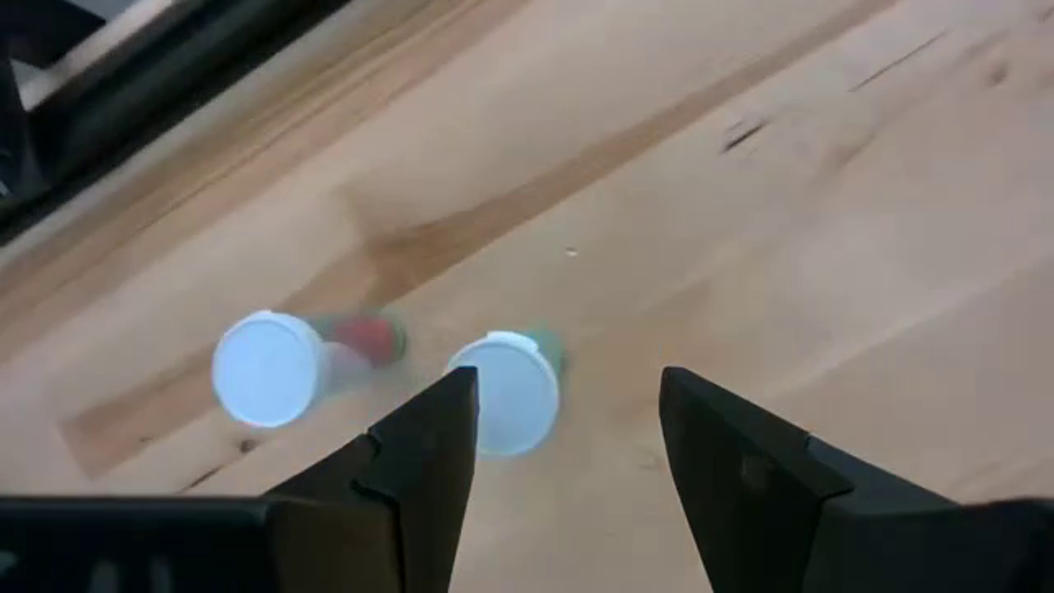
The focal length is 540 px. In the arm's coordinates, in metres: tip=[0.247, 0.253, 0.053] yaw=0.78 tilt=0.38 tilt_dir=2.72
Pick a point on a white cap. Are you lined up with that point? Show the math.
White cap: pixel (517, 386)
Where the gripper would land: (589, 362)
Offset right in the image ≈ -0.013 m
Offset up in the image ≈ 0.001 m
Image right, in the arm's axes = (cos(yaw), sin(yaw)) = (cos(0.78), sin(0.78)) = (0.711, 0.703)
Image up, in the arm's axes = (-sin(yaw), cos(yaw)) = (-0.703, 0.711)
Move = offset right × image right + offset up × image up = -0.013 × (0.711, 0.703) + 0.001 × (-0.703, 0.711) = (-0.010, -0.008) m
Target = tip + move = (0.247, 0.253) + (-0.010, -0.008) = (0.237, 0.245) m
Length of the move = √((-0.010)² + (-0.008)²) = 0.013 m
Lined up (within 0.02 m)? 0.013 < 0.02, so yes
